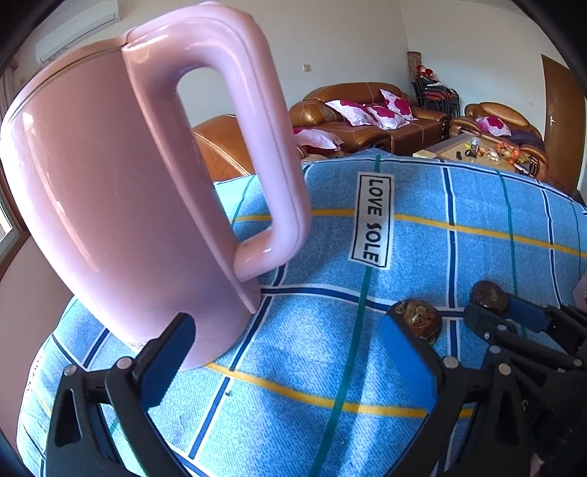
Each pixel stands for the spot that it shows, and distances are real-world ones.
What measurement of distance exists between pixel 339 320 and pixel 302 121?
2.209 metres

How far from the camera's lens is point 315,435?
3.83 inches

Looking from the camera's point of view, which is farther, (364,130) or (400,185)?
(364,130)

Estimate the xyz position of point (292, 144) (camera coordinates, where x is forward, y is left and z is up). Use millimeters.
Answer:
(99, -3, 51)

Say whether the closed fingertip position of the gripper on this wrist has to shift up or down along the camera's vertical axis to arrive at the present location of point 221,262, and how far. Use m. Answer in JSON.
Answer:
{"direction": "up", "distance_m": 0.027}

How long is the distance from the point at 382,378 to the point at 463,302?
0.095m

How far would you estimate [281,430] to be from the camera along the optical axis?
10.1cm

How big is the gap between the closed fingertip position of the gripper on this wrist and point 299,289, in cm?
5.1

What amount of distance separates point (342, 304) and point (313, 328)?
28 mm

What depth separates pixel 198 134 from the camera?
0.866 meters

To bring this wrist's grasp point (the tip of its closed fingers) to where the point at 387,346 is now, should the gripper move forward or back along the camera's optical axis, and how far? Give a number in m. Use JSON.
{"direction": "back", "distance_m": 0.033}

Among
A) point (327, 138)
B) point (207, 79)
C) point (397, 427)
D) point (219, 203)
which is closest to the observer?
point (397, 427)

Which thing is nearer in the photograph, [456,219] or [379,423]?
[379,423]

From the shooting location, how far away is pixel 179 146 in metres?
0.096

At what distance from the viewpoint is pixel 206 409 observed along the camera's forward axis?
0.395 feet

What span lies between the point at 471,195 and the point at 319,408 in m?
0.231

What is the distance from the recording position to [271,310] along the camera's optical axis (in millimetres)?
177

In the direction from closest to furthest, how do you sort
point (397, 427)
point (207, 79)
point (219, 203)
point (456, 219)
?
1. point (397, 427)
2. point (219, 203)
3. point (456, 219)
4. point (207, 79)

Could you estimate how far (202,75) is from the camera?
4.574 ft

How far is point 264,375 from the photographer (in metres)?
0.133

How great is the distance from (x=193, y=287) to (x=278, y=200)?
0.070m

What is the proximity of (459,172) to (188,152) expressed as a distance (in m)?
0.250

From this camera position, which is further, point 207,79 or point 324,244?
point 207,79

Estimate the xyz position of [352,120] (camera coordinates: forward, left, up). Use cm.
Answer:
(169.3, -58.1, 115.3)

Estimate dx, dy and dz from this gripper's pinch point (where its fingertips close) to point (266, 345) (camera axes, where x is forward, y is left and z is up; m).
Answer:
(0.024, 0.015, -0.034)

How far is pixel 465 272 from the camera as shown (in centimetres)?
14.9

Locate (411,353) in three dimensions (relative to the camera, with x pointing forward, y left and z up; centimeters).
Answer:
(7.5, -5.1, -4.2)
